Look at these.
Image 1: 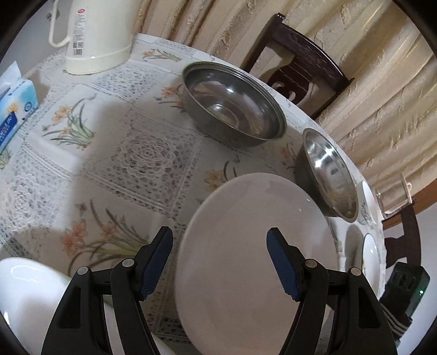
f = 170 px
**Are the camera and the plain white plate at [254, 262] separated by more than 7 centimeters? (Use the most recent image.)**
yes

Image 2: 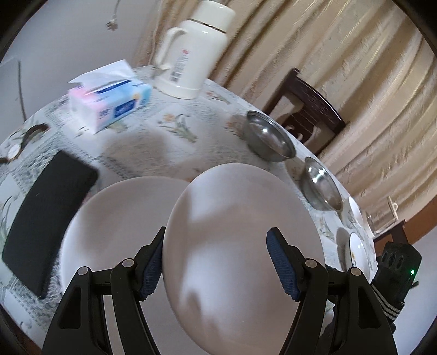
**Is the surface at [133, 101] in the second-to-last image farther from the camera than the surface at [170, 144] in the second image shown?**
no

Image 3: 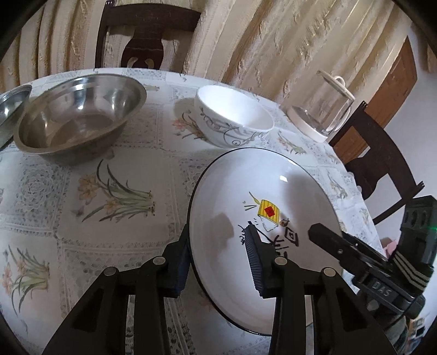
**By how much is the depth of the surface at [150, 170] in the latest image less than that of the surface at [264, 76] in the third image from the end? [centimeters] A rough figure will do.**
40

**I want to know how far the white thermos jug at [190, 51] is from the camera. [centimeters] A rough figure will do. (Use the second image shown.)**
26

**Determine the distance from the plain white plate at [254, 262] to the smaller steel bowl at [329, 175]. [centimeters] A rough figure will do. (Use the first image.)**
23

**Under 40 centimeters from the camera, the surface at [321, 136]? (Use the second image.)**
no

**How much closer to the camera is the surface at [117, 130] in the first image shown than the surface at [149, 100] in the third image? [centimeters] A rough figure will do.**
9

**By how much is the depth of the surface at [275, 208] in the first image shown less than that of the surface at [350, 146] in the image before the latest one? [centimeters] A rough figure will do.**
44

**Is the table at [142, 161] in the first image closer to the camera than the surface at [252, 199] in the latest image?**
yes

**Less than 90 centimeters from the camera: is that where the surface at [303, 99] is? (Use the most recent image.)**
yes

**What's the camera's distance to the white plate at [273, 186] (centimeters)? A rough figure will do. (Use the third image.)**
18

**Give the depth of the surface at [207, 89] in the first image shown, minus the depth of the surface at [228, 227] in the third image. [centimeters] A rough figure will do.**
6

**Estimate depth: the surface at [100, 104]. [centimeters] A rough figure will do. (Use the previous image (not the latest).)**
16

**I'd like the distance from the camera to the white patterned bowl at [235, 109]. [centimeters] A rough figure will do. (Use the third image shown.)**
25

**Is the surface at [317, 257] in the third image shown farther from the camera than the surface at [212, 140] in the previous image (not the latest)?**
no

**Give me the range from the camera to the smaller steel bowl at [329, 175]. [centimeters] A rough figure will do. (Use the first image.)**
26

